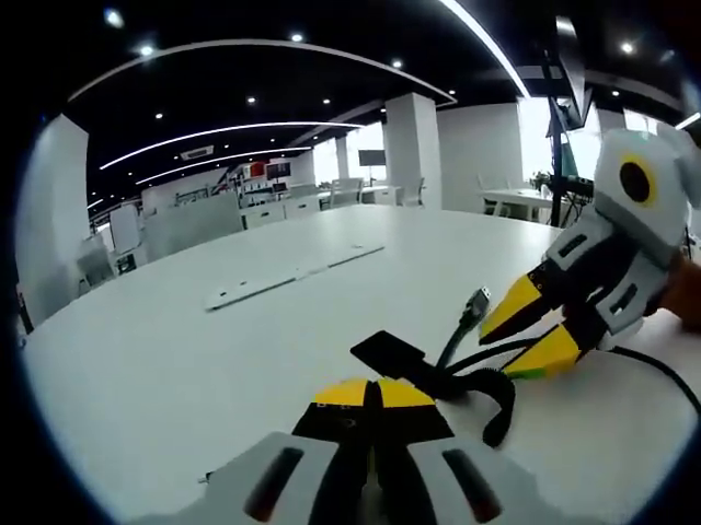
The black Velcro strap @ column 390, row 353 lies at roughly 16 cm from the camera.
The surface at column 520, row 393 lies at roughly 10 cm from the camera.
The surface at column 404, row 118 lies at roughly 363 cm from the camera.
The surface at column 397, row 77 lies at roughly 293 cm from the camera.
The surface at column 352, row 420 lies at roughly 7 cm from the camera.
